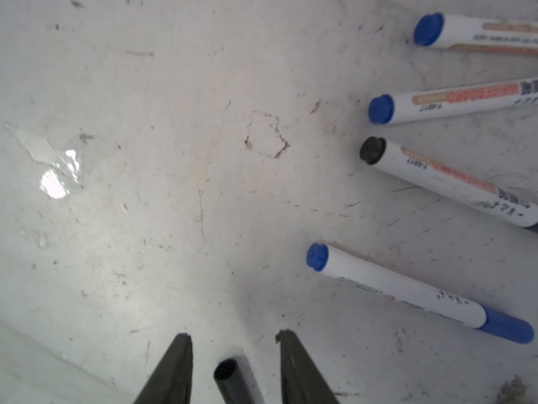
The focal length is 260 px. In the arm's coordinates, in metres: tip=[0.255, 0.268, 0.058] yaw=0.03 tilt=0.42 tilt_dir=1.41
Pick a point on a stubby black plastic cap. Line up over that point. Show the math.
Stubby black plastic cap: at (375, 144)
Where the gripper would land: (223, 295)
Error right in the image ~ 0.074 m
Error up in the image ~ 0.074 m
Image right, in the arm's axes = (cos(yaw), sin(yaw)) = (cos(0.03), sin(0.03)) = (1.000, 0.030)
Image up, in the arm's axes = (-sin(yaw), cos(yaw)) = (-0.030, 1.000)
Move = error right * image right + error up * image up = 0.074 * (1.000, 0.030) + 0.074 * (-0.030, 1.000) = (0.072, 0.076) m
Target = tip + move = (0.255, 0.268) + (0.072, 0.076) = (0.327, 0.344) m
Length of the move = sqrt(0.072**2 + 0.076**2) = 0.105 m
Lined up before moving (within 0.02 m)? 0.105 >= 0.02, so no
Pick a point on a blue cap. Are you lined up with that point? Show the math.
Blue cap: at (430, 25)
Where the gripper would land: (223, 295)
Error right in the image ~ 0.101 m
Error up in the image ~ 0.128 m
Image right, in the arm's axes = (cos(yaw), sin(yaw)) = (cos(0.03), sin(0.03)) = (1.000, 0.030)
Image up, in the arm's axes = (-sin(yaw), cos(yaw)) = (-0.030, 1.000)
Move = error right * image right + error up * image up = 0.101 * (1.000, 0.030) + 0.128 * (-0.030, 1.000) = (0.097, 0.131) m
Target = tip + move = (0.255, 0.268) + (0.097, 0.131) = (0.352, 0.399) m
Length of the move = sqrt(0.097**2 + 0.131**2) = 0.163 m
Lined up (within 0.02 m)? 0.163 >= 0.02, so no
